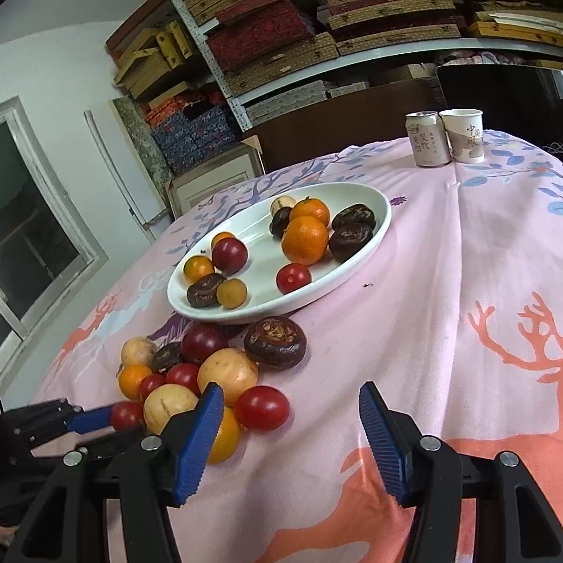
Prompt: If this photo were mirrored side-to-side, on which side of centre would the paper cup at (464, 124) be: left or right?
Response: left

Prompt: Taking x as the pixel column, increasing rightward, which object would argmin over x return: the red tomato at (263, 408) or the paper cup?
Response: the red tomato

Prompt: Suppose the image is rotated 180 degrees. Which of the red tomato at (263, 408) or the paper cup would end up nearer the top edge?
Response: the red tomato

